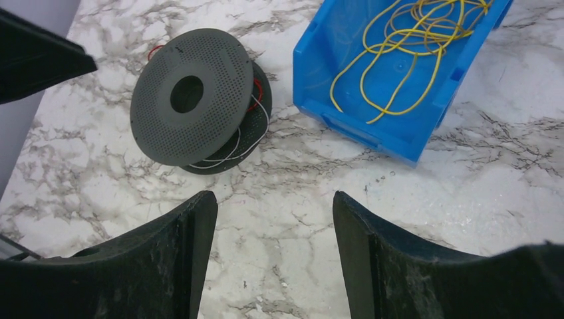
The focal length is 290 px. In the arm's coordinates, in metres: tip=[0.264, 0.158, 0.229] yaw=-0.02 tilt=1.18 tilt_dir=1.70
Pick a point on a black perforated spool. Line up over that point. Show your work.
Black perforated spool: at (200, 66)
Going straight down, the gripper lands at: (342, 224)
Offset right in the image ≈ -0.165 m
Offset up in the image ≈ 0.210 m
Image right, in the arm's axes = (cos(yaw), sin(yaw)) = (cos(-0.02), sin(-0.02)) = (1.000, -0.020)
Image up, in the arm's axes = (-sin(yaw), cos(yaw)) = (0.020, 1.000)
Move = offset right × image right + offset up × image up = -0.165 × (1.000, -0.020) + 0.210 × (0.020, 1.000) = (-0.161, 0.213) m
Goal = tip + move = (0.264, 0.158) + (-0.161, 0.213) = (0.103, 0.371) m
Distance to move = √((-0.161)² + 0.213²) = 0.267 m
Lined up already (within 0.02 m)? 0.267 ≥ 0.02, so no
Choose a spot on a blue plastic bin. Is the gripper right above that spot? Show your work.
Blue plastic bin: at (330, 44)
Going straight down, the gripper lands at: (342, 224)
Offset right in the image ≈ 0.012 m, ignoring height (the point only appears left of the landing spot because of the viewpoint)
Offset up in the image ≈ 0.191 m
Image right, in the arm's axes = (cos(yaw), sin(yaw)) = (cos(-0.02), sin(-0.02)) = (1.000, -0.020)
Image up, in the arm's axes = (-sin(yaw), cos(yaw)) = (0.020, 1.000)
Move = offset right × image right + offset up × image up = 0.012 × (1.000, -0.020) + 0.191 × (0.020, 1.000) = (0.016, 0.191) m
Goal = tip + move = (0.264, 0.158) + (0.016, 0.191) = (0.280, 0.349) m
Distance to move = √(0.016² + 0.191²) = 0.192 m
Lined up (within 0.02 m)? 0.192 ≥ 0.02, so no
